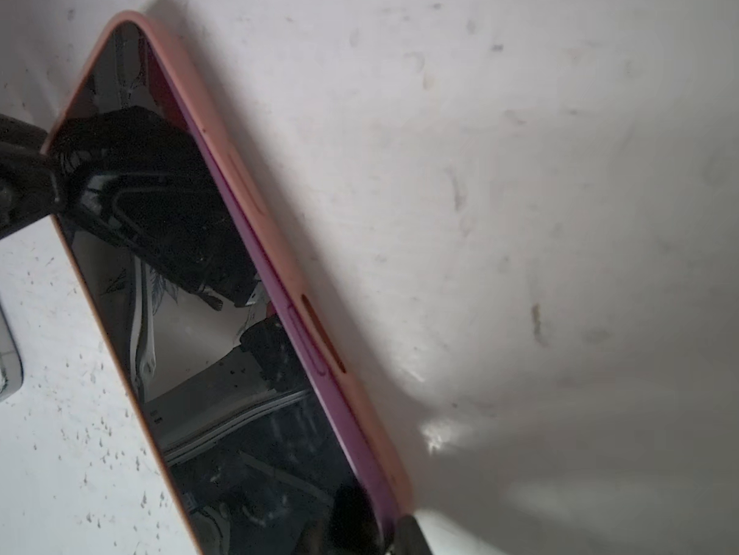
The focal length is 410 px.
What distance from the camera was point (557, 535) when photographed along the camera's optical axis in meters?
0.09

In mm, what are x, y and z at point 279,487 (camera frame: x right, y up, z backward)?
(-24, -53, -108)

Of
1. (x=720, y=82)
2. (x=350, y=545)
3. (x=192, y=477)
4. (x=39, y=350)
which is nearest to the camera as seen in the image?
(x=720, y=82)

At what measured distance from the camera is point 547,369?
0.280ft

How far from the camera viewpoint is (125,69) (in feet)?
0.36

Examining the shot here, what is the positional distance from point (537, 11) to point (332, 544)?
11.8 centimetres

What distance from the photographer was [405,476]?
102 mm

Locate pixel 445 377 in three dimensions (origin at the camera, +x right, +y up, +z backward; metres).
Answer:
(0.018, -0.022, -0.095)

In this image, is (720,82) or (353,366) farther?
(353,366)

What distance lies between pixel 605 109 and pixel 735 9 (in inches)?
0.81

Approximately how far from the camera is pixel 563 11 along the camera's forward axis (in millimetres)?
76

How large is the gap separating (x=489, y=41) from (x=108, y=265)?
12.0 cm

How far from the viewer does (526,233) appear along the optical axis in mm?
83

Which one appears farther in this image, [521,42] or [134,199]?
[134,199]

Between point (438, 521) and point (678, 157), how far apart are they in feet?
0.29

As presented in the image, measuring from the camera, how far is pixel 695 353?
0.07m

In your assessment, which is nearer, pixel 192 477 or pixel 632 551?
pixel 632 551

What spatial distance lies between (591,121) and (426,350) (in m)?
0.05

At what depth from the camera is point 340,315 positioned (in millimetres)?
105

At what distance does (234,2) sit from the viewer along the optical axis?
104mm

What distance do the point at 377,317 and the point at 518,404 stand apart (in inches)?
1.43

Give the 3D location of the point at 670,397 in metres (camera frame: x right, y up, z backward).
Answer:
(0.056, -0.021, -0.077)

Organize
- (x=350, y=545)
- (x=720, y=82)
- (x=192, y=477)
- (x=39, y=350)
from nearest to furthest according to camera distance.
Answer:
(x=720, y=82)
(x=350, y=545)
(x=192, y=477)
(x=39, y=350)
